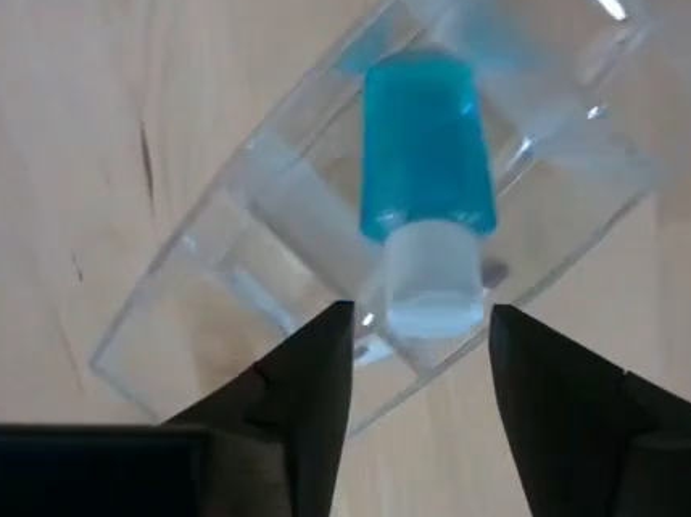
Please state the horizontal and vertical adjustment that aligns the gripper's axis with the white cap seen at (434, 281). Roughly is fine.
right: 0 centimeters; up: 1 centimeter
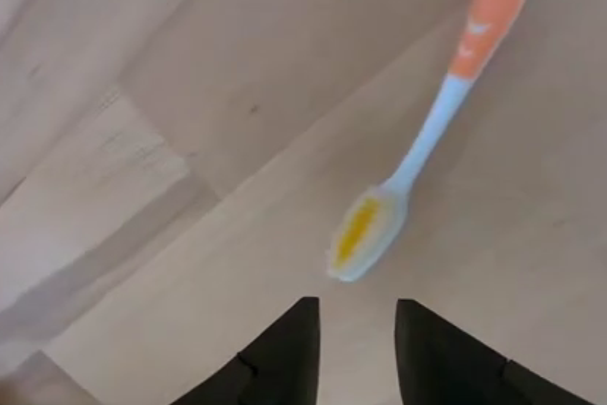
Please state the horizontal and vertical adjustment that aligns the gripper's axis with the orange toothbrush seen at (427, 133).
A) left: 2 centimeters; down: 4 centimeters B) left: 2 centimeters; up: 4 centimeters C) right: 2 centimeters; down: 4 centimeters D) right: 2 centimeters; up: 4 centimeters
D
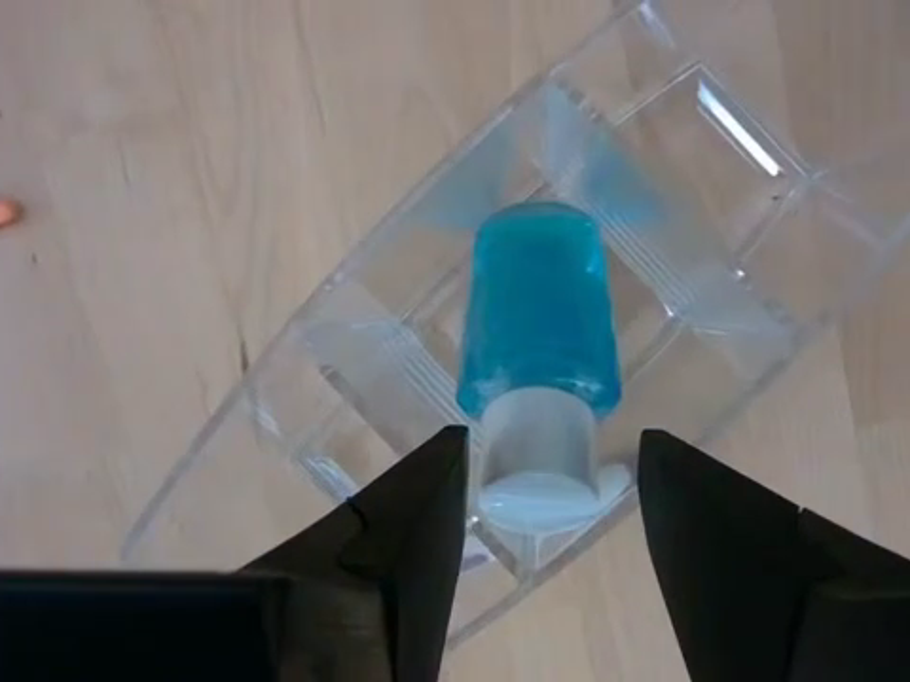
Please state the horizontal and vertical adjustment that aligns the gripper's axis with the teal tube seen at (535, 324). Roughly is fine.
left: 0 centimeters; up: 2 centimeters
